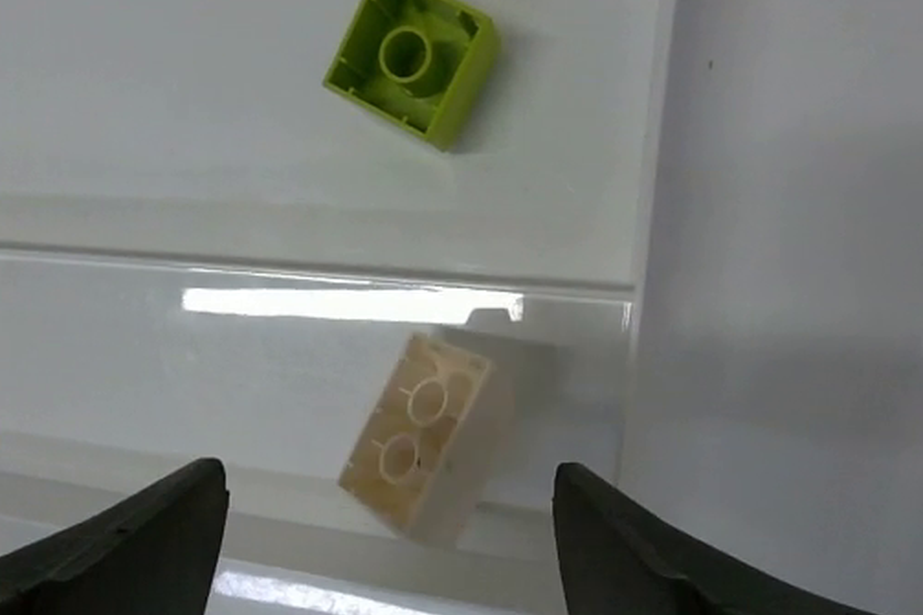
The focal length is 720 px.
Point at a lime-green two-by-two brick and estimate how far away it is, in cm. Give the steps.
Location: (417, 52)
Edge pixels: (350, 27), (480, 89)
Span in pixels = sqrt((480 - 350)**2 + (89 - 27)**2) = 144 px
True span ~ 3.6 cm
Distance = focal length * true span / span in pixels = 720 * 3.6 / 144 = 18.0 cm
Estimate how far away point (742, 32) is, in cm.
17.6
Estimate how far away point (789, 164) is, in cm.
17.7
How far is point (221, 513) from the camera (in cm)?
15.0
